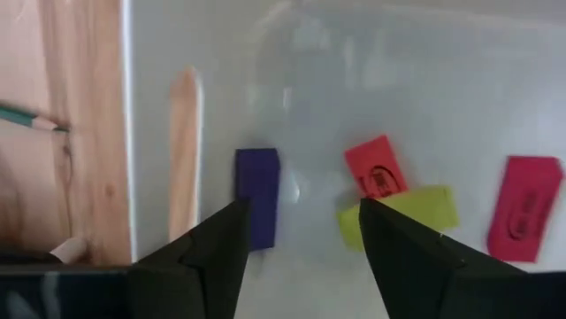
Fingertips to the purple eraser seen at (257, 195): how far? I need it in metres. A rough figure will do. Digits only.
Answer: 0.04
